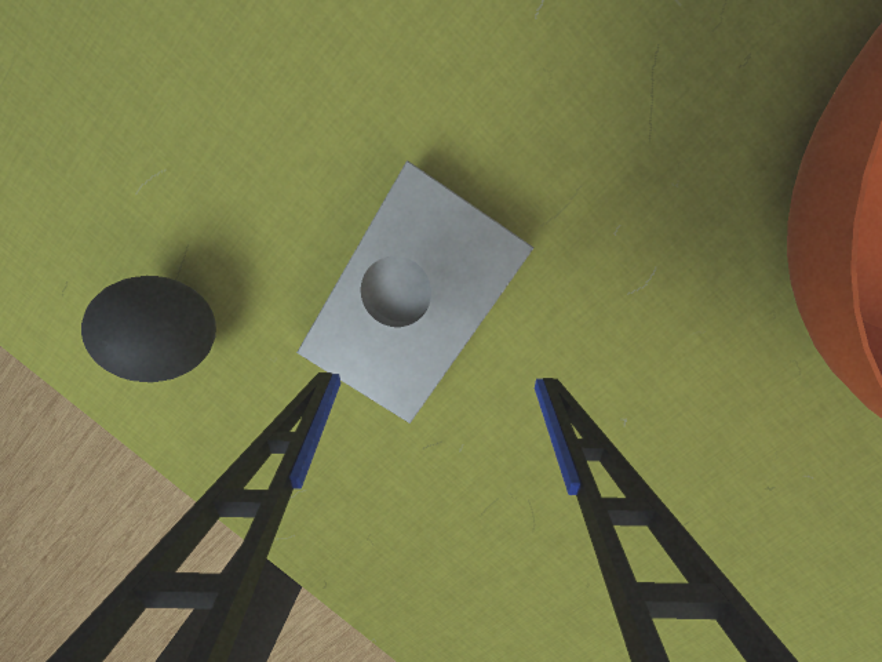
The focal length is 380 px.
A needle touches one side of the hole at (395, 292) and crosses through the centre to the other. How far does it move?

1.1 inches

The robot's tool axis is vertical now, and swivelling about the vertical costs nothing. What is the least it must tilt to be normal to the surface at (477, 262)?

0°

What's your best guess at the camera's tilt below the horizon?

75°

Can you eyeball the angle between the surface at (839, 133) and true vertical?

10°

